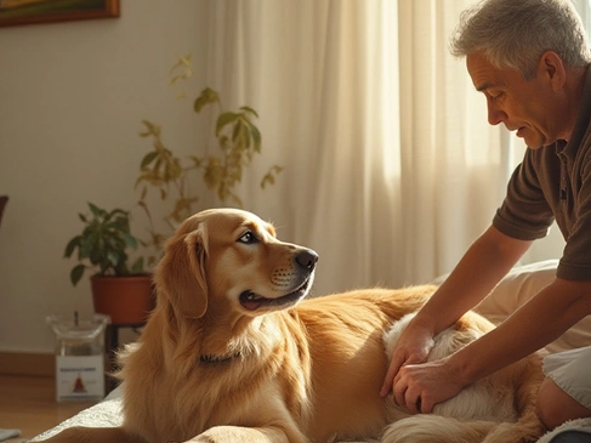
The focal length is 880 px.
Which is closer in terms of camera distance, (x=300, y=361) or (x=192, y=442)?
(x=192, y=442)

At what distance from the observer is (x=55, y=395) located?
3688 millimetres

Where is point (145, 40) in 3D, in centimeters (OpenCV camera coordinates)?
(-69, -83, 406)

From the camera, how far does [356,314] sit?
2.33 metres

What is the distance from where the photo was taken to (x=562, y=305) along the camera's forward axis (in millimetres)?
1700

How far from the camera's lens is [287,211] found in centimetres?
372

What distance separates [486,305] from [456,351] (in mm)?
749

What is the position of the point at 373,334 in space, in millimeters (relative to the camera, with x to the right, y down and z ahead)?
(202, 294, 2302)

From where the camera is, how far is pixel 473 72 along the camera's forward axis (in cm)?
192

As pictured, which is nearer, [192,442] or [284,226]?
[192,442]

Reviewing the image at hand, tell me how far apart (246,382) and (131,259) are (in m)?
2.17

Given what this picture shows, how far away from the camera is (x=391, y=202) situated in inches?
139

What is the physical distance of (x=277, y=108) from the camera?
148 inches

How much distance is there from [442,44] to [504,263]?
4.57 ft

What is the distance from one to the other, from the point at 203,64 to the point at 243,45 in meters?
0.31

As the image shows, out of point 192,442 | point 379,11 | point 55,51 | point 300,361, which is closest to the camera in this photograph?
point 192,442

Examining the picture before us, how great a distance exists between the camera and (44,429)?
3012mm

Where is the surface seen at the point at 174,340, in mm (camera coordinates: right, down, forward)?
(-271, 266, 1986)

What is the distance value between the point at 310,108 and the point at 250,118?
257 mm

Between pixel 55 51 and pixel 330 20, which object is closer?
pixel 330 20

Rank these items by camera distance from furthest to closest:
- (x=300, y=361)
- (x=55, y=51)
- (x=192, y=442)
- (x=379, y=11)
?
(x=55, y=51) → (x=379, y=11) → (x=300, y=361) → (x=192, y=442)

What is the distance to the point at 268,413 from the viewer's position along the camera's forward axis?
1970 millimetres

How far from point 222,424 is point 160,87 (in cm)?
240
